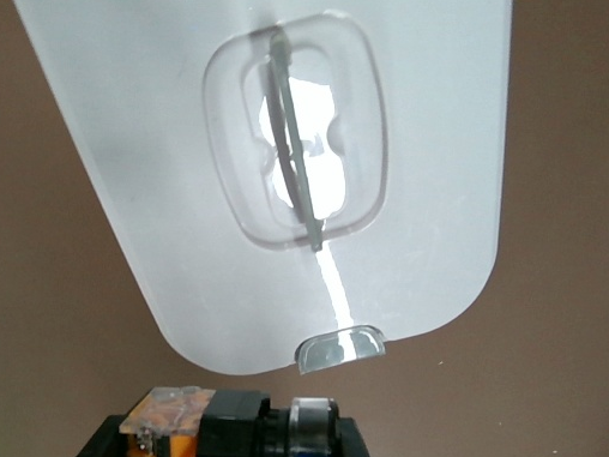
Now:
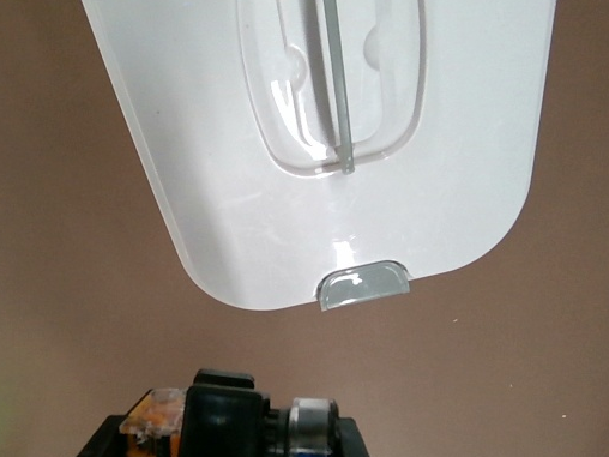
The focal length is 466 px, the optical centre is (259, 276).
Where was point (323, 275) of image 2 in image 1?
[300, 341]
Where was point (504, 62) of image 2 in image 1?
[462, 145]
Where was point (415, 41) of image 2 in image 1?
[376, 128]
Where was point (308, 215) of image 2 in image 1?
[282, 286]
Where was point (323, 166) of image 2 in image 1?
[294, 240]
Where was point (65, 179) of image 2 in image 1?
[51, 239]
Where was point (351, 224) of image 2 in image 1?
[325, 293]
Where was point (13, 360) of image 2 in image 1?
[2, 412]
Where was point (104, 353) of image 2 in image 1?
[93, 403]
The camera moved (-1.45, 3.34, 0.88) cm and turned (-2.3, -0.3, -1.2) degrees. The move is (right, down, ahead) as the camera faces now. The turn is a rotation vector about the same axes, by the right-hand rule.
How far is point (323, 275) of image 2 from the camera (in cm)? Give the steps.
Same point in image 1: (300, 341)
Lens distortion: small
Corrected for the turn = (300, 341) rotated by (2.3, 0.3, 1.2) degrees = (301, 323)
Disparity in y = 323 − 275 = 48 px
Pixels from centre = 323 − 276 = 47 px
Depth = (focal length × move down − pixels from centre × move ahead) ÷ disparity = (466 × 3.34 − 47 × 0.88) ÷ 48 = (1556.44 − 41.36) ÷ 48 = 1515.08 ÷ 48 = 31.6 cm
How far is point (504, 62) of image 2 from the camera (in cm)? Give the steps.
Same point in image 1: (462, 145)
Lens distortion: small
Corrected for the turn = (462, 145) rotated by (2.3, 0.3, 1.2) degrees = (470, 129)
Disparity in y = 129 − 62 = 67 px
Pixels from centre = 129 − 276 = -147 px
Depth = (focal length × move down − pixels from centre × move ahead) ÷ disparity = (466 × 3.34 − (-147) × 0.88) ÷ 67 = (1556.44 − (-129.36)) ÷ 67 = 1685.8 ÷ 67 = 25.2 cm
